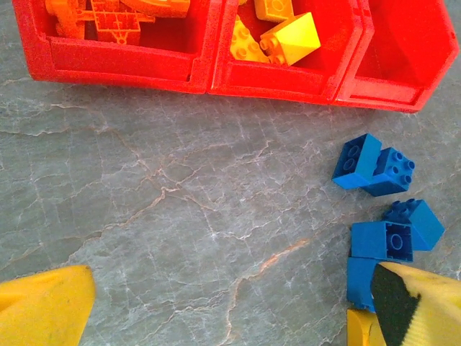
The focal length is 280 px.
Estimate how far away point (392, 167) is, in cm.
25.5
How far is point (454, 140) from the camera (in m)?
0.365
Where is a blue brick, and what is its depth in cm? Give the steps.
Pixel: (356, 166)
Edge pixels: (348, 189), (366, 134)
Size in pixels = √((366 - 348)² + (189 - 134)²) = 58 px
Physical size ≈ 5.5 cm
Distance = focal length × physical size / size in pixels = 280 × 5.5 / 58 = 26.6 cm
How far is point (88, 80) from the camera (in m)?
0.194
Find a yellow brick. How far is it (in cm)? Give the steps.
Pixel: (290, 41)
Edge pixels: (269, 54), (315, 26)
Size in pixels = √((315 - 269)² + (54 - 26)²) = 54 px
Physical size ≈ 4.7 cm
Distance = focal length × physical size / size in pixels = 280 × 4.7 / 54 = 24.4 cm
